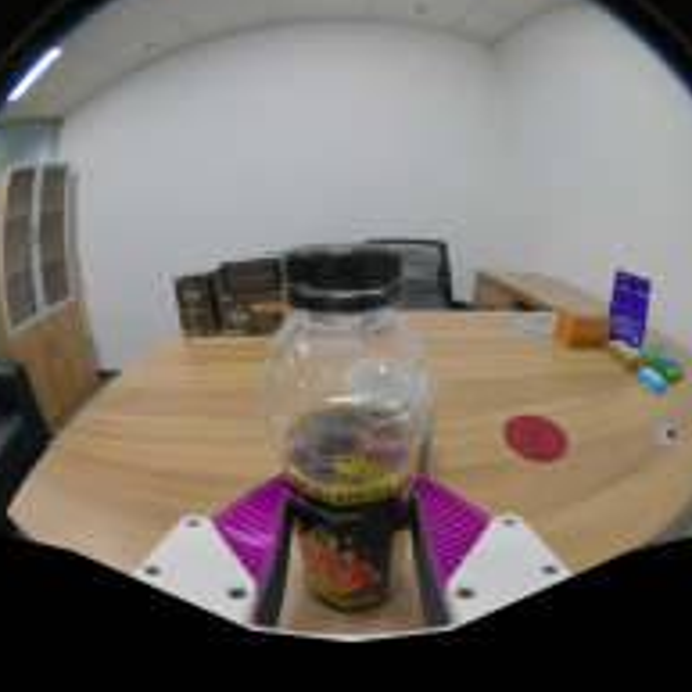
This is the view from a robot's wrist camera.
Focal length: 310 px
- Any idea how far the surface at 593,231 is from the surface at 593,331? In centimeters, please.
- ~92.1 centimeters
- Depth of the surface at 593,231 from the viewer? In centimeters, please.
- Close to 104.1 centimeters.
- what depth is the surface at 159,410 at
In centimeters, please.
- Maybe 40.1 centimeters.
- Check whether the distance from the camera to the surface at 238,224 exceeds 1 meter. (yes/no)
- yes
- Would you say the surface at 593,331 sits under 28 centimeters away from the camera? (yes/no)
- no
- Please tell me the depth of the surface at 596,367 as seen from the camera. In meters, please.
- About 0.481 meters.
